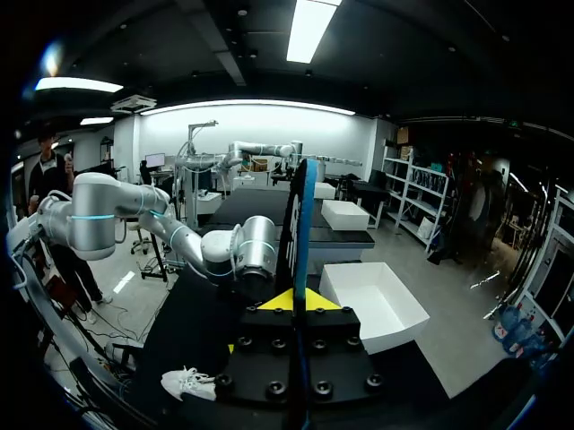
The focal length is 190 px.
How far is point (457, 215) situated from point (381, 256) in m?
1.631

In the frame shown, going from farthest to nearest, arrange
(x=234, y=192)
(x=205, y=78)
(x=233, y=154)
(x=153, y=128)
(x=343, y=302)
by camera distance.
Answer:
(x=153, y=128) → (x=205, y=78) → (x=234, y=192) → (x=233, y=154) → (x=343, y=302)

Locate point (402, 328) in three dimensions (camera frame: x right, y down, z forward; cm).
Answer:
(40.4, 42.9, 58.0)

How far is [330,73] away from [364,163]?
252.4 cm

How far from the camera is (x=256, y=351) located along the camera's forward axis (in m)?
0.062

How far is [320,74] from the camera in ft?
11.396

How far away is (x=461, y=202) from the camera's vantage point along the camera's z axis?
91.93 inches

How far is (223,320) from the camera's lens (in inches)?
22.80

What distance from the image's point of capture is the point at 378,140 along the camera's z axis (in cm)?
439.9

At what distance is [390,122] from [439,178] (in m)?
2.543

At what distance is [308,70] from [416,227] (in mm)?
4281

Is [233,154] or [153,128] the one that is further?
[153,128]

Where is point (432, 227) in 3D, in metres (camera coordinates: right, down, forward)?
(2.409, 0.135, 2.826)

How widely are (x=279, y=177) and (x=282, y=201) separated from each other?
170.8cm

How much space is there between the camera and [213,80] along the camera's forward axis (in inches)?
133.09

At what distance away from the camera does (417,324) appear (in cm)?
45.7

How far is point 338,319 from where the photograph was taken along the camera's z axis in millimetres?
78

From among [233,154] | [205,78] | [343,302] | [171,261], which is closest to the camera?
[343,302]

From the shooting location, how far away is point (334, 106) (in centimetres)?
394.9

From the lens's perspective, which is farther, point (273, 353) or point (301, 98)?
point (301, 98)

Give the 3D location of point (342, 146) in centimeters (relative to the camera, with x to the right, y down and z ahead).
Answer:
(106.8, -190.7, 450.2)

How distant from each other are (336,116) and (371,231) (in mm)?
2997

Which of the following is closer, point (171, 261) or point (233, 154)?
point (233, 154)
